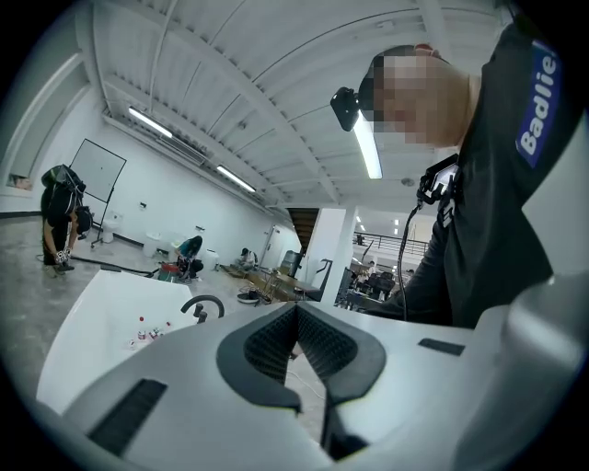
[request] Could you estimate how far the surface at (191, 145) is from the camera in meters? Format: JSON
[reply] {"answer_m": 2.80}
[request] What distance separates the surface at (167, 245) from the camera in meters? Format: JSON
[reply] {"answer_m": 3.25}
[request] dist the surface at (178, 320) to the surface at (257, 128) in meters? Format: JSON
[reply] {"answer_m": 2.82}
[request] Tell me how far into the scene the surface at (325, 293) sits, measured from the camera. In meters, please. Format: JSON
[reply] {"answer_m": 2.91}
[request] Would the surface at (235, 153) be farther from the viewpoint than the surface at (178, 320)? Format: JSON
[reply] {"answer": true}
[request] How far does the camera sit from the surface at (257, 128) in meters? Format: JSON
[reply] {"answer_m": 2.01}
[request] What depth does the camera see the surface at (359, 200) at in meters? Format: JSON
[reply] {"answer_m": 3.07}
